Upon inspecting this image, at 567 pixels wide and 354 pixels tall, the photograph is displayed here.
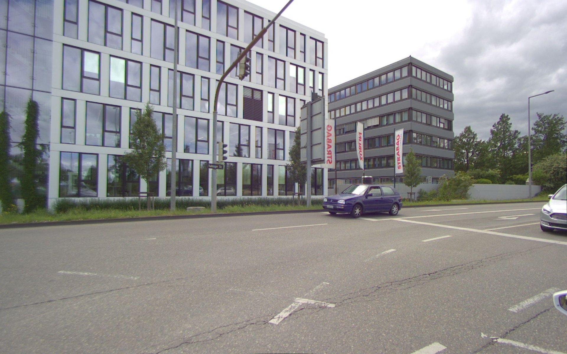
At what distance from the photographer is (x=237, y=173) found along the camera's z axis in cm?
2693

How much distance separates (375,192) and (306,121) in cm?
543

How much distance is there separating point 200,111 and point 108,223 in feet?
57.5

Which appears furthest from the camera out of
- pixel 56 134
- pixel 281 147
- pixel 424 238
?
pixel 281 147

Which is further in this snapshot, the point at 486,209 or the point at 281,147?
the point at 281,147

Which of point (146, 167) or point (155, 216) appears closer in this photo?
point (155, 216)

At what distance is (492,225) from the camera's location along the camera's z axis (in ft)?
33.1

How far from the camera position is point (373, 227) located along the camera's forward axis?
30.4 ft

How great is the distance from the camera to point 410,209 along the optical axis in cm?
1516

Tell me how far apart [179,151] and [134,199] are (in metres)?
5.16

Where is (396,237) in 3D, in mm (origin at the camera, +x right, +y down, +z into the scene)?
(2940, 1485, 7738)

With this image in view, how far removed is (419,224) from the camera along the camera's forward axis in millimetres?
10088

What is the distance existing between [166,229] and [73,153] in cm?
1628

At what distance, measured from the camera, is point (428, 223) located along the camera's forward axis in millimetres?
10353

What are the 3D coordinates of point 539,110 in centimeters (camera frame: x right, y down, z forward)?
(5036, -1303, 5765)

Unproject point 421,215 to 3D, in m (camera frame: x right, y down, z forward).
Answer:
(5.86, 1.50, 12.55)

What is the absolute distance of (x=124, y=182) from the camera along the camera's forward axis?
26210mm

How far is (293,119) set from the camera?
30960 millimetres

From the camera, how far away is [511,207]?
56.3 feet

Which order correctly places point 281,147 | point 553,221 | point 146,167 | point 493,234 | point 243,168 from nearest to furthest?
point 493,234
point 553,221
point 146,167
point 281,147
point 243,168

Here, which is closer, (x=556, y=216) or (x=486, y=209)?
(x=556, y=216)

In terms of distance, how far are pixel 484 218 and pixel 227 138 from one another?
20.4 meters

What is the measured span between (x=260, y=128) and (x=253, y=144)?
1908mm
